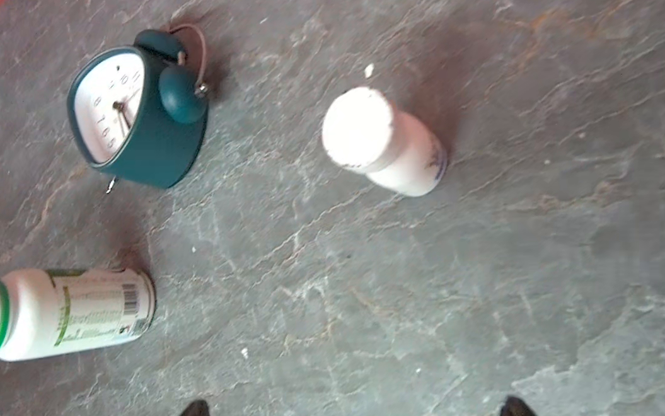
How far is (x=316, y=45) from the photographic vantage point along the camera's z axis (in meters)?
0.273

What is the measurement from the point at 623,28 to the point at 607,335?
128 millimetres

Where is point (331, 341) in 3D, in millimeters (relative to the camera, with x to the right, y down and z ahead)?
(0, 70, 246)

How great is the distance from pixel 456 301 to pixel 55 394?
352 mm

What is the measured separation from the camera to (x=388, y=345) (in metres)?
0.228

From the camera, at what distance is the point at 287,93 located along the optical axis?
0.923 ft

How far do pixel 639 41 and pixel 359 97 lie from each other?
0.426 ft

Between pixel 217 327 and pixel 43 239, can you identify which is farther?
pixel 43 239

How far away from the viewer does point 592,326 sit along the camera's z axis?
0.181 m

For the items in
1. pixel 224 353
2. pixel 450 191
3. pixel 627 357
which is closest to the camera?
pixel 627 357

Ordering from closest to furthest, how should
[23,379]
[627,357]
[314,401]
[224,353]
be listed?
1. [627,357]
2. [314,401]
3. [224,353]
4. [23,379]

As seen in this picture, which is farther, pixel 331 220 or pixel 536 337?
pixel 331 220

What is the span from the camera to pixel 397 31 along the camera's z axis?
0.243 metres

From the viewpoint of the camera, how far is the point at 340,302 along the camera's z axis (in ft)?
0.806

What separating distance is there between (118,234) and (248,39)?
7.22 inches

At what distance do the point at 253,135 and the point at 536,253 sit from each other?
190 mm

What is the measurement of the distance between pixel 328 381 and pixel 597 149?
17.8 centimetres

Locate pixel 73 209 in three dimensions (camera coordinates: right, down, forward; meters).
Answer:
(-0.233, 0.001, 0.395)

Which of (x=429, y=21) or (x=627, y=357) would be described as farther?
(x=429, y=21)

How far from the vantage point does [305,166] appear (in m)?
0.268

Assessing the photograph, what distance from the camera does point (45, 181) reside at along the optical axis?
426 millimetres

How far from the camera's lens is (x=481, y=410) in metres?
0.202

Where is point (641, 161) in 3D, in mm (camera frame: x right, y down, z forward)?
(133, -19, 177)
